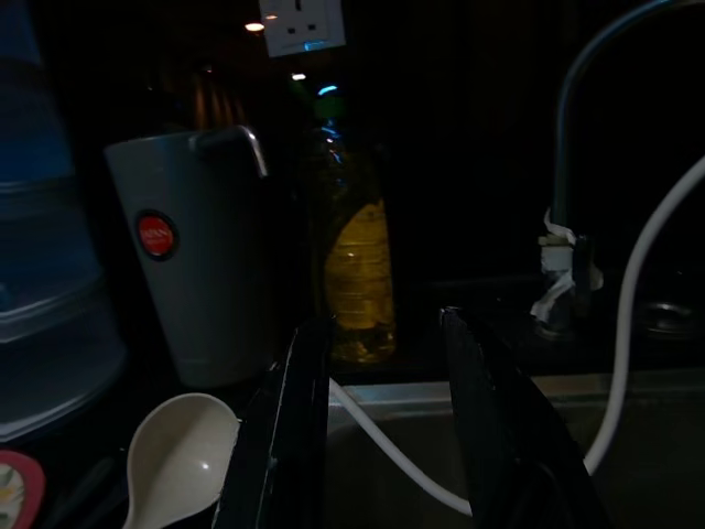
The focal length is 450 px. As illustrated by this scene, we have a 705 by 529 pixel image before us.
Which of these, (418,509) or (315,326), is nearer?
(315,326)

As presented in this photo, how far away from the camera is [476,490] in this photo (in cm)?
7.7

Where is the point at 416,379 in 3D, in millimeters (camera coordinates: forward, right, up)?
(419, 58, -119)

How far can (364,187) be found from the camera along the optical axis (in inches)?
16.28

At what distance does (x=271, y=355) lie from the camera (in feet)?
1.447

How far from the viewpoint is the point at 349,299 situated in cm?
44.7

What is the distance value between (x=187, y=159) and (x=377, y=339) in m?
0.244

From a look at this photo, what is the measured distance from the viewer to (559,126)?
0.381 metres

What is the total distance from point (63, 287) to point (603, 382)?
50.0 centimetres

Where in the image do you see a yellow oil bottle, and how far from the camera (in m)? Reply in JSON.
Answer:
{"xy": [358, 266], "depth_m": 0.437}

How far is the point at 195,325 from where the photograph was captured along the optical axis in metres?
0.403

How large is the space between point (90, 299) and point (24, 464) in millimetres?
148

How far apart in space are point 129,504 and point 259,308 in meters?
0.191

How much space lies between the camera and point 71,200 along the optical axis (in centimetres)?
40.4

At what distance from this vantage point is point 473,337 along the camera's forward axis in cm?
8.9

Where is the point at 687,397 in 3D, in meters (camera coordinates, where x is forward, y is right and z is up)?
(0.374, 0.280, -0.122)

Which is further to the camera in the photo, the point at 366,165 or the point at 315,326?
the point at 366,165

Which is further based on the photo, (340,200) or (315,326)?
(340,200)
